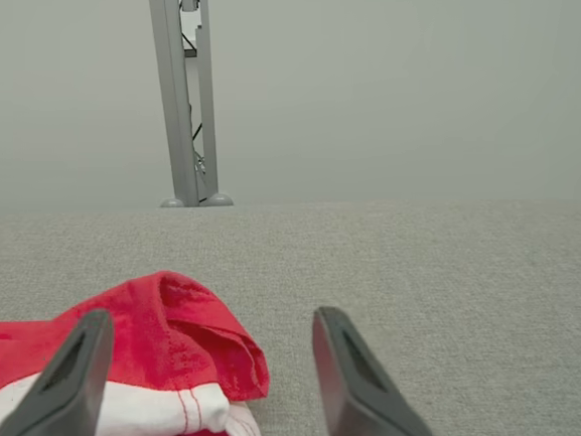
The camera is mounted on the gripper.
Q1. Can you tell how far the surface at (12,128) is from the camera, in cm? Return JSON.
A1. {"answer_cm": 66.7}

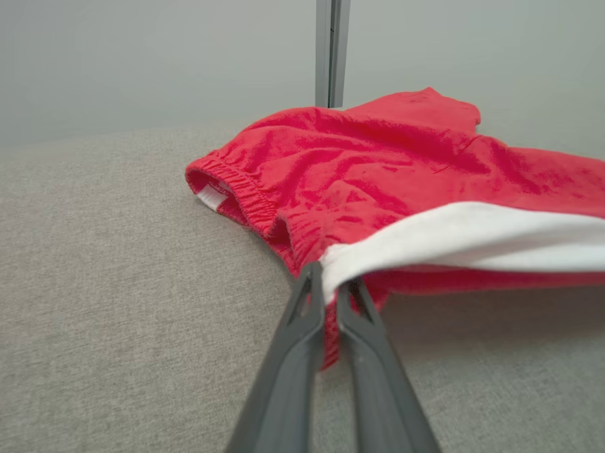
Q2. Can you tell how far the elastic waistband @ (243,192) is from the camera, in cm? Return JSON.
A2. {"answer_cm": 21.3}

